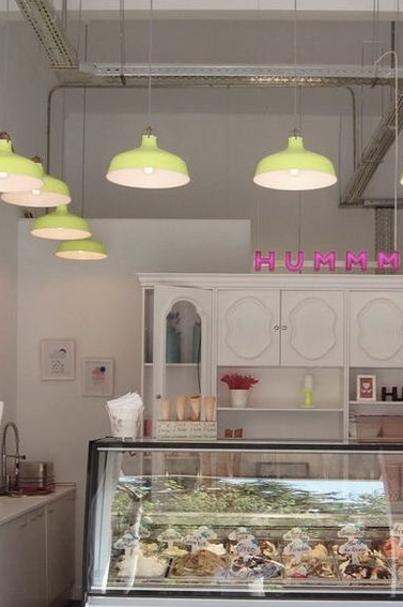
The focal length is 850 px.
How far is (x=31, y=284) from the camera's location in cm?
747

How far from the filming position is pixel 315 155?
13.2ft

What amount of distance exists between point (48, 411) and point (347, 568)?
162 inches

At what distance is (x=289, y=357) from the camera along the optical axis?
655 cm

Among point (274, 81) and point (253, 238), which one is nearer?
point (274, 81)

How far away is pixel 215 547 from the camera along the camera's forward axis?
12.7 feet

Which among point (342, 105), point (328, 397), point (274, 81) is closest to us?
point (274, 81)

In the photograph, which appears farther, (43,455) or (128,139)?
(128,139)

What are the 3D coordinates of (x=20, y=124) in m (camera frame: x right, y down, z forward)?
(-1.54, -1.52, 7.47)

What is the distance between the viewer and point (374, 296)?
21.6ft

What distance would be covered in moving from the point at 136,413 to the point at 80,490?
3.47 meters

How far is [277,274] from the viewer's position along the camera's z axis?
6.66 m

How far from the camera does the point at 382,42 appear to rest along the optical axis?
298 inches

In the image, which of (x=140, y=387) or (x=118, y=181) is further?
(x=140, y=387)

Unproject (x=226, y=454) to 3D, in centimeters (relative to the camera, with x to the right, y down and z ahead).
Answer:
(11, 70, 387)

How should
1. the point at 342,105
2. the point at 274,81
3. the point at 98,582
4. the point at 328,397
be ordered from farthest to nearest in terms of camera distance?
1. the point at 342,105
2. the point at 328,397
3. the point at 274,81
4. the point at 98,582

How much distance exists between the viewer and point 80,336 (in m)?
7.42

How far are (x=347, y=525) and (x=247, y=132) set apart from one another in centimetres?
625

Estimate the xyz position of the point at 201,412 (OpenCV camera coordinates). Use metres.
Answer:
(0.00, 0.60, 4.58)

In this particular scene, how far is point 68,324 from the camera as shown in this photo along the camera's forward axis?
7434 mm

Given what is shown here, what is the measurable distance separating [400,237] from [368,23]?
273 centimetres

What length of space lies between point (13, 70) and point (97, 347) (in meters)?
2.39

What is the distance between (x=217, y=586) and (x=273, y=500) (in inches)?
18.9
